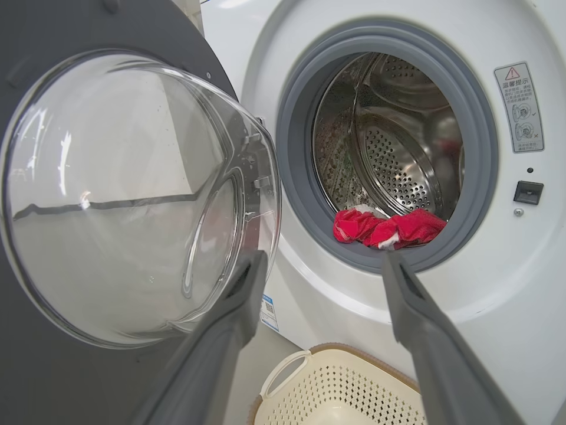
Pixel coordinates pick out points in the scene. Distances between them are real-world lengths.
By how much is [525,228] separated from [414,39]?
0.230 meters

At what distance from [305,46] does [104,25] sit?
0.239 metres

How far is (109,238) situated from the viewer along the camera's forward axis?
9.63 inches

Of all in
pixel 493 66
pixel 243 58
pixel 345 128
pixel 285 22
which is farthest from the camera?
pixel 345 128

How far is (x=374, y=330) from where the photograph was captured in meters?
0.460

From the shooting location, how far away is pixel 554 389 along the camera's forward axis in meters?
0.278

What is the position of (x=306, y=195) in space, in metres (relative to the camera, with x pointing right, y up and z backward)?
(0.043, 0.031, -0.538)

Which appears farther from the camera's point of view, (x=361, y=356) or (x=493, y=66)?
(x=361, y=356)

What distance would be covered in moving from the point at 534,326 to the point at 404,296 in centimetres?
32.7

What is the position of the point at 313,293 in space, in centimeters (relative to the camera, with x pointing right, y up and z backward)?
(5.8, -15.7, -54.6)

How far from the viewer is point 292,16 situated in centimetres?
40.5

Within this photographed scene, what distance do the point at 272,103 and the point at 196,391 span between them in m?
0.479

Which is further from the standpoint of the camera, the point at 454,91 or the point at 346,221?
the point at 346,221

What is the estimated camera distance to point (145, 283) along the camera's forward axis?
10.81 inches

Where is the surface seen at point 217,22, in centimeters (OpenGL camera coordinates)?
(-10.4, 30.5, -49.6)

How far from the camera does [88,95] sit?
0.794ft

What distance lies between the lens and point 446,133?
63.3 centimetres

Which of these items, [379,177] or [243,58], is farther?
[379,177]

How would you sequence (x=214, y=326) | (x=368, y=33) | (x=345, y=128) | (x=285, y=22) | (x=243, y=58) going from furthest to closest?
(x=345, y=128)
(x=243, y=58)
(x=285, y=22)
(x=368, y=33)
(x=214, y=326)

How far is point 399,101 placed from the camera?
683 millimetres

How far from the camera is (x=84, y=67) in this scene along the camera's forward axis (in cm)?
24.5

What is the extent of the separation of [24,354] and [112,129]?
0.175m

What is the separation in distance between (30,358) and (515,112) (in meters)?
0.444
